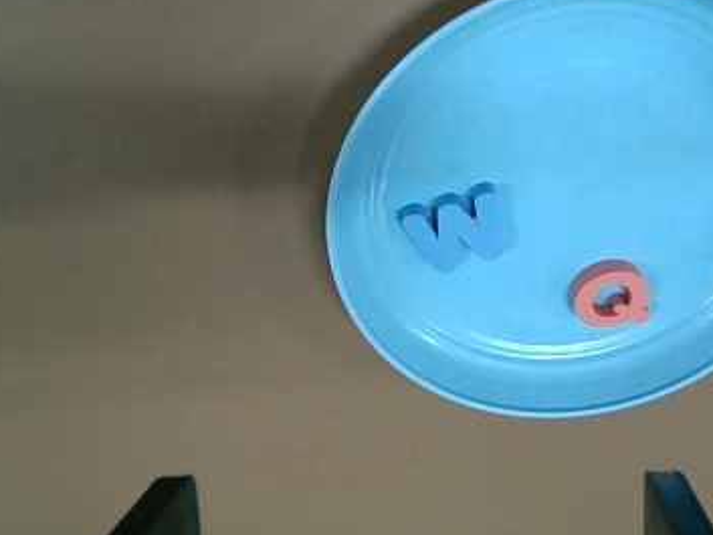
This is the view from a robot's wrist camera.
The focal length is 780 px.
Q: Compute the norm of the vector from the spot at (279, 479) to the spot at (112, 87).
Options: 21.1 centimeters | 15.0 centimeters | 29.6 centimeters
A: 21.1 centimeters
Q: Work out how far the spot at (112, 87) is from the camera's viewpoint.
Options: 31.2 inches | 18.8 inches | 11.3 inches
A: 11.3 inches
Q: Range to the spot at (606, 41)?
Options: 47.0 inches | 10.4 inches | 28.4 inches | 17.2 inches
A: 10.4 inches
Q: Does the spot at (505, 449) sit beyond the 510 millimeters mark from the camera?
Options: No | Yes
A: No
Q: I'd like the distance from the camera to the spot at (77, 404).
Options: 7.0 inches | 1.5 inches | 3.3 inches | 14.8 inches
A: 14.8 inches
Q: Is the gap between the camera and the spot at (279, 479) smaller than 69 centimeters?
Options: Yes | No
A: Yes
